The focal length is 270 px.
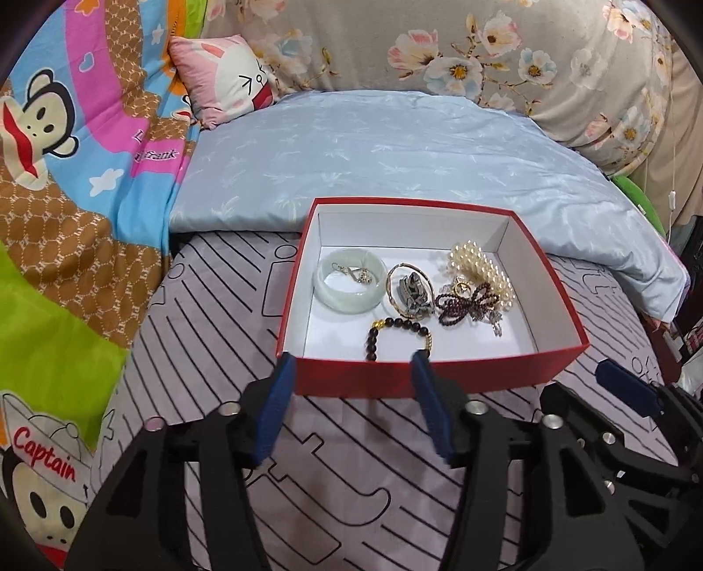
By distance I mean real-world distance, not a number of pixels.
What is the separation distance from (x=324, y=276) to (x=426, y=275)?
107mm

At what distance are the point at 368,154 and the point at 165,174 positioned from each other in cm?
33.9

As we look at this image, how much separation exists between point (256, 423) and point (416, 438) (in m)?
0.14

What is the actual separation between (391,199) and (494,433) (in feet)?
0.81

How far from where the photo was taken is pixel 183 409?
0.567ft

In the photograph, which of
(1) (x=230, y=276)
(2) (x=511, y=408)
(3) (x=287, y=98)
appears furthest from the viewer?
(3) (x=287, y=98)

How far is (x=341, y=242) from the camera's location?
306 millimetres

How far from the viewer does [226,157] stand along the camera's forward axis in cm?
42.0

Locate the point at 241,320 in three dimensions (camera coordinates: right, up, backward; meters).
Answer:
(-0.103, -0.033, -0.237)

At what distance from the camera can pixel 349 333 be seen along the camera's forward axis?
0.765ft

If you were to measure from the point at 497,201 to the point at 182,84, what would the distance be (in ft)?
2.80

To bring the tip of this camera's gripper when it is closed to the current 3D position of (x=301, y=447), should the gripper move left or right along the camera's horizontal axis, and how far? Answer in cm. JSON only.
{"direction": "left", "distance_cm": 3.5}

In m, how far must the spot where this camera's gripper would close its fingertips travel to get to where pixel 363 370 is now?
0.03

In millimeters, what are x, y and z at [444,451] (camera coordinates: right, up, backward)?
(27, -48, -64)

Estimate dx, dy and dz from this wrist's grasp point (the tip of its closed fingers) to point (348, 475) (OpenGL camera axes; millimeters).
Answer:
(-2, -96, -22)

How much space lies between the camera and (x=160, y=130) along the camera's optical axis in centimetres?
40.4

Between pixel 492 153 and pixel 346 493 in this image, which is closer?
pixel 346 493

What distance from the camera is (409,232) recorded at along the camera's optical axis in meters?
0.29

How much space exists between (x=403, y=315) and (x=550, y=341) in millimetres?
144

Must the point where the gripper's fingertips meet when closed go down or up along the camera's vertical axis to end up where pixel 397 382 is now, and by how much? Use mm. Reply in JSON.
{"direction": "down", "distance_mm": 28}

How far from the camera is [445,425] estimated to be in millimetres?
71

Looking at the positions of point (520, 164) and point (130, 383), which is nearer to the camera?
point (130, 383)

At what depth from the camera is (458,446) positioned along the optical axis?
0.202ft

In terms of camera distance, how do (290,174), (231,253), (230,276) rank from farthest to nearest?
(290,174) > (231,253) > (230,276)

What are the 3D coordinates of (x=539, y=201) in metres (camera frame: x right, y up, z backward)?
(0.304, 0.135, -0.346)

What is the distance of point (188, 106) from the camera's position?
1.568 feet

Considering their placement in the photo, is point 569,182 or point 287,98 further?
point 287,98
